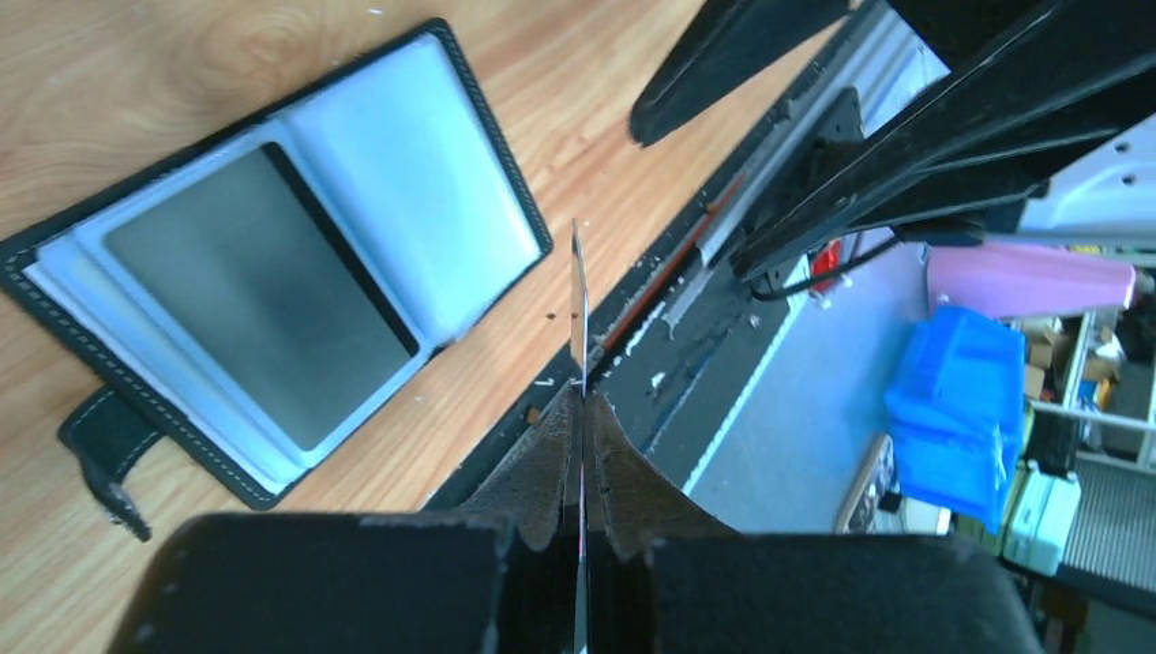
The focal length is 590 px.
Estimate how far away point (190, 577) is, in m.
0.03
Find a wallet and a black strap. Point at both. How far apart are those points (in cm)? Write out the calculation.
Wallet: pixel (254, 282), depth ≈ 17.6 cm
Black strap: pixel (107, 435), depth ≈ 16.1 cm
Gap across the image ≈ 5.5 cm
Depth gap = 17.6 - 16.1 = 1.5 cm
Distance = √(gap across the image² + depth gap²) = √(5.5² + 1.5²) = 5.7 cm
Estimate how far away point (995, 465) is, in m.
0.64
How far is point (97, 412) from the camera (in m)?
0.16
